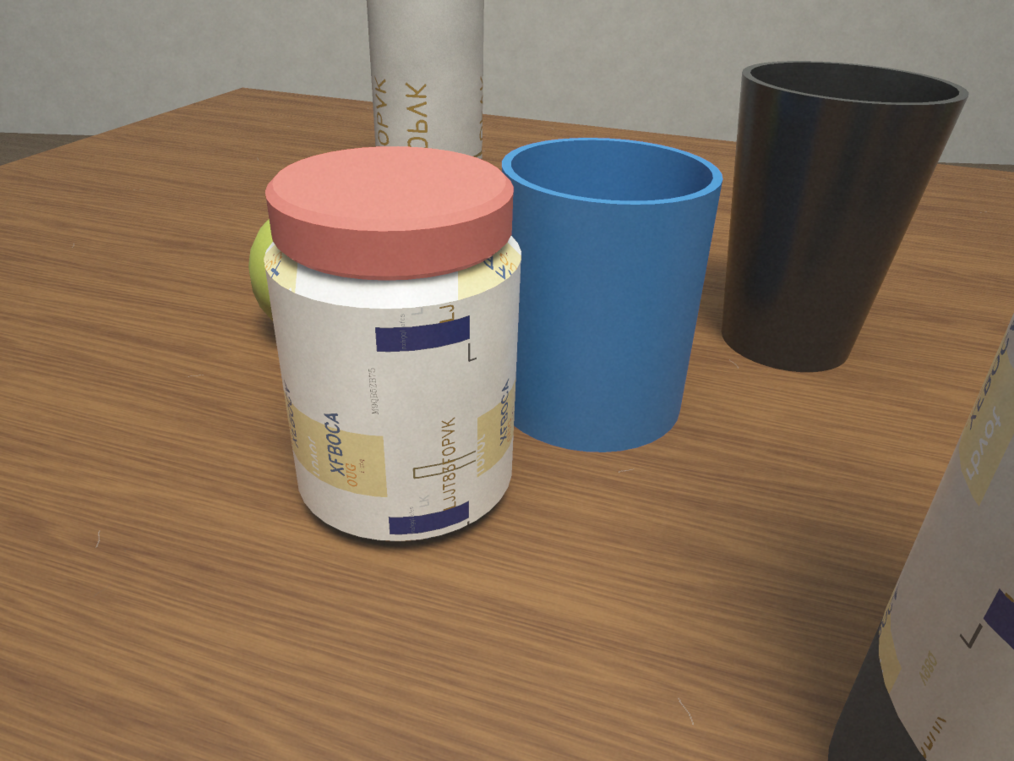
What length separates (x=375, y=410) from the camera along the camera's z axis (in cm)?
19.4

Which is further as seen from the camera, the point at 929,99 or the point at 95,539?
the point at 929,99

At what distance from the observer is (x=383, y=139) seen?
0.457m

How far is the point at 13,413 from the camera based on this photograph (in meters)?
0.274

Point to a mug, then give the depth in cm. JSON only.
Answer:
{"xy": [607, 287], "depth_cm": 23.2}

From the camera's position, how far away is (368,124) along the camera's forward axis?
63.1 centimetres

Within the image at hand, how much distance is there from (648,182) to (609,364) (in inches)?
3.01

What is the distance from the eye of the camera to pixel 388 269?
0.176m

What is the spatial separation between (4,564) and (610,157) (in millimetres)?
232

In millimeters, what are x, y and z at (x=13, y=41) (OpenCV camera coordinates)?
(-2096, -1436, 3230)

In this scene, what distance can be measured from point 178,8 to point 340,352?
3597mm

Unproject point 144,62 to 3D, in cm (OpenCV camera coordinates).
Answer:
(-155.6, -136.7, 327.1)

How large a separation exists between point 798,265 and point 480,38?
0.813 feet

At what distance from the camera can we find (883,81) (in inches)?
11.99

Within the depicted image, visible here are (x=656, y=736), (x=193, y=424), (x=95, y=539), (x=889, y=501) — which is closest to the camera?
(x=656, y=736)

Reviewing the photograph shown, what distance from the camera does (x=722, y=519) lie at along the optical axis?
0.782 ft

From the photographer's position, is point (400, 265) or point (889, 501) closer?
point (400, 265)

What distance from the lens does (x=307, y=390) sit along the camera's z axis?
0.652 ft
